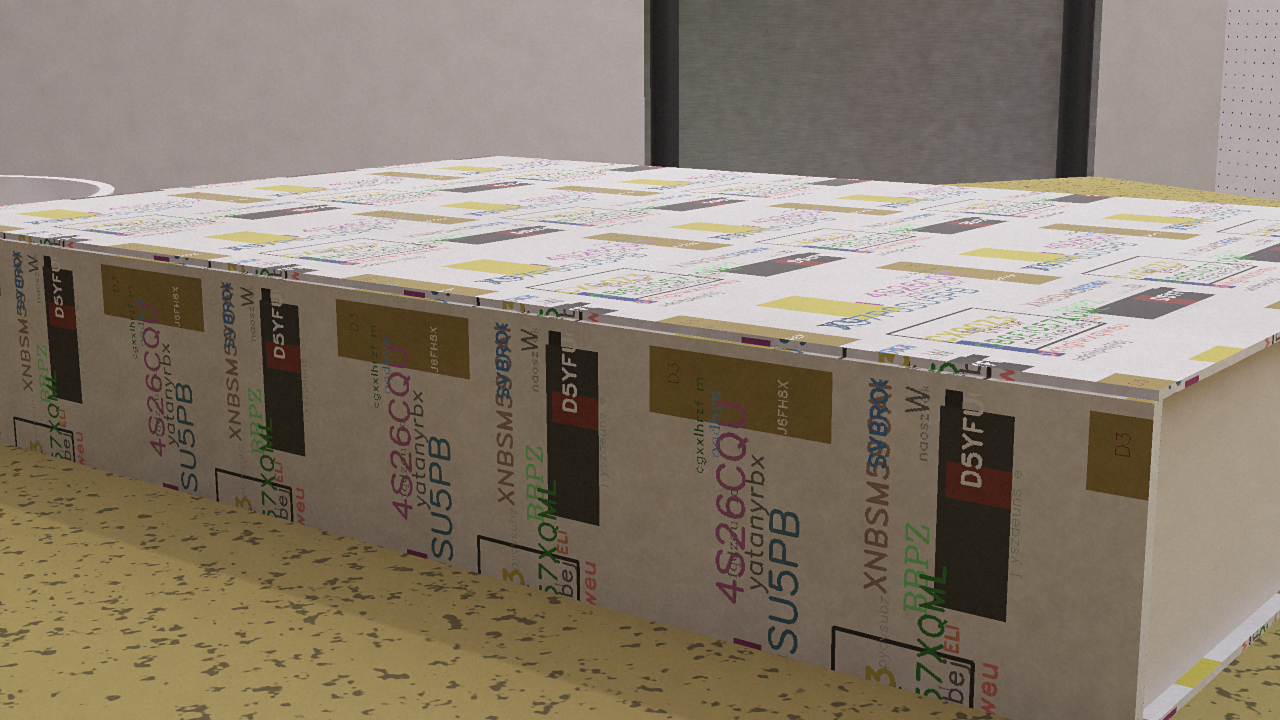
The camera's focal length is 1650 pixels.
### The spot at (1045, 290) is less than 10 cm from camera, true?
no

### Is the spot at (537, 256) located more distant from the camera compared to the spot at (511, 307)?
yes

### I want the one farther from the camera, the spot at (165, 624) or the spot at (143, 306). Reply in plain English.
That's the spot at (143, 306).

